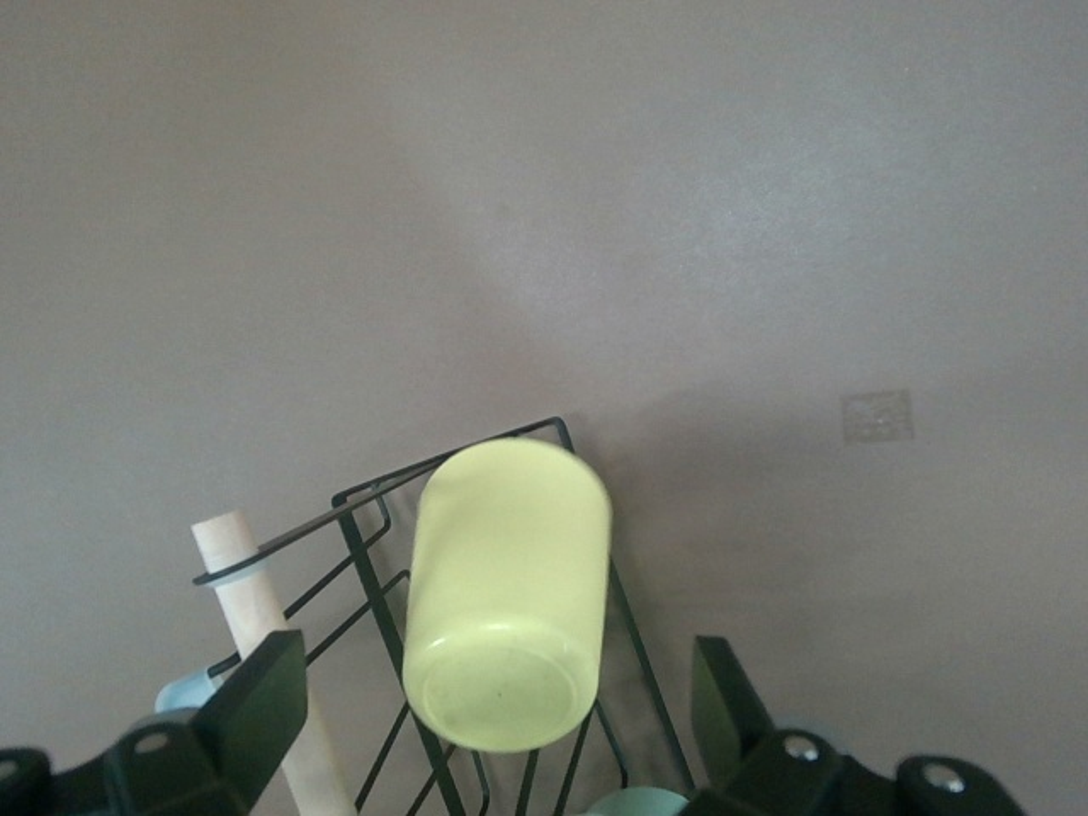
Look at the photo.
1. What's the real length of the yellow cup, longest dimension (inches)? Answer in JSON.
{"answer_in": 3.7}
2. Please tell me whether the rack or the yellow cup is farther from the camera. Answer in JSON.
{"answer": "rack"}
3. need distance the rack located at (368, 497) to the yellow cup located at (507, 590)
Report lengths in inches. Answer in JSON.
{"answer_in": 7.0}
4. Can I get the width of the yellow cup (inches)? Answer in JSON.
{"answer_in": 2.2}
